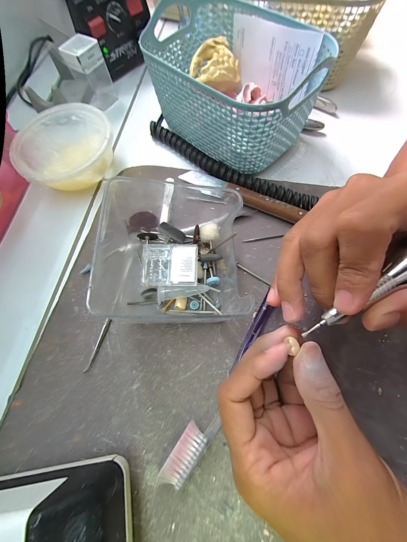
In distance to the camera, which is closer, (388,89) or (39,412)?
(39,412)

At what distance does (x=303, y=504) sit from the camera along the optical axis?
0.099 m

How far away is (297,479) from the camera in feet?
0.348

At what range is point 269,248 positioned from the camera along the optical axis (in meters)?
0.210

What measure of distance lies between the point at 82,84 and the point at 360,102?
14.58 inches

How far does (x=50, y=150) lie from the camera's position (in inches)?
8.71

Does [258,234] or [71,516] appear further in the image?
[258,234]

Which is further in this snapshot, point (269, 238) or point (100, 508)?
point (269, 238)

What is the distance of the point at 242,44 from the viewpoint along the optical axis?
24.2cm

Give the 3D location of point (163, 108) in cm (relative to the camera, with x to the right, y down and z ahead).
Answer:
(-4.5, -18.5, 24.8)

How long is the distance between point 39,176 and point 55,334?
14.9cm

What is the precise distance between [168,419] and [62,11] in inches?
17.97

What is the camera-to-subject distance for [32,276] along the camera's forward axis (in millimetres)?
219

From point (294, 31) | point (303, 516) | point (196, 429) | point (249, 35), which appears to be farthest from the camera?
point (249, 35)

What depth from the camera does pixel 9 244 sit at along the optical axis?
23.0 cm

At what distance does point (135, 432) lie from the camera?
162mm

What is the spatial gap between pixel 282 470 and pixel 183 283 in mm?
124

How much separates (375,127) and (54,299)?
0.406 meters

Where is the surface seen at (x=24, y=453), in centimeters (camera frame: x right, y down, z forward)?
(-13.1, 13.4, 16.0)

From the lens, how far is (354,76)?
0.290 m

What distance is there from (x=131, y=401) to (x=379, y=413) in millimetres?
183

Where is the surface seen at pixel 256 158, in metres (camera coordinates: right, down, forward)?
(0.052, -0.110, 0.214)

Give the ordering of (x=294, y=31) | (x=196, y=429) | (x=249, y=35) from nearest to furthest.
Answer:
(x=196, y=429)
(x=294, y=31)
(x=249, y=35)
